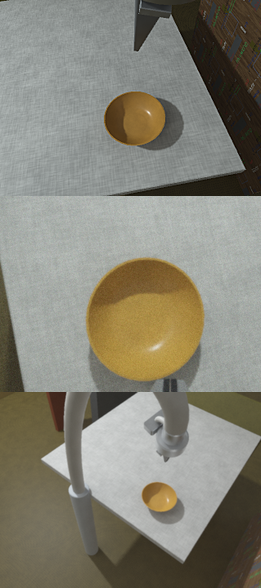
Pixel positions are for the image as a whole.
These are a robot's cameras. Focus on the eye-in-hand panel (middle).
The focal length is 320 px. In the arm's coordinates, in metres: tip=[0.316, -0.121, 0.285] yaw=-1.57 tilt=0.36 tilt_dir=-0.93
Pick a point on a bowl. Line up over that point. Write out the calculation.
Bowl: at (145, 318)
Where the gripper would land: (105, 333)
Gap right in the image ≈ 0.054 m
Gap up in the image ≈ 0.018 m
Image right, in the arm's axes = (cos(yaw), sin(yaw)) = (cos(-1.57), sin(-1.57)) = (0.001, -1.000)
Image up, in the arm's axes = (-sin(yaw), cos(yaw)) = (1.000, 0.001)
Move = gap right × image right + gap up × image up = 0.054 × (0.001, -1.000) + 0.018 × (1.000, 0.001) = (0.018, -0.054) m
New position = tip + move = (0.316, -0.121) + (0.018, -0.054) = (0.334, -0.175) m
Distance to move = √(0.018² + (-0.054)²) = 0.057 m
Lined up before the move (within 0.02 m)? 0.057 ≥ 0.02, so no
